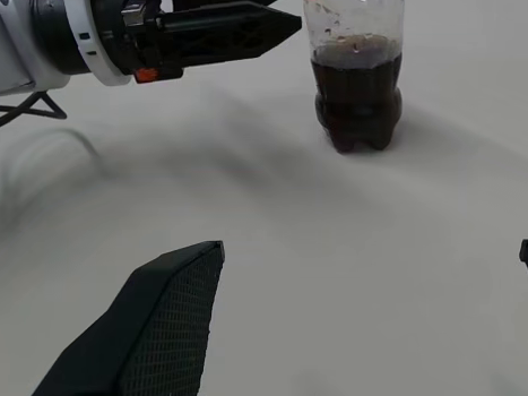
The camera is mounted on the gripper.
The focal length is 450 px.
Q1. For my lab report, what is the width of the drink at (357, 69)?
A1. That'd be about 5.6 cm.

